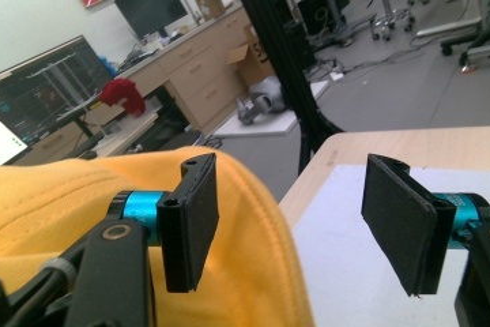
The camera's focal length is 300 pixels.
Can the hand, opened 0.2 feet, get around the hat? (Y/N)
N
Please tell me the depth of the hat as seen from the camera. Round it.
approximately 5 feet
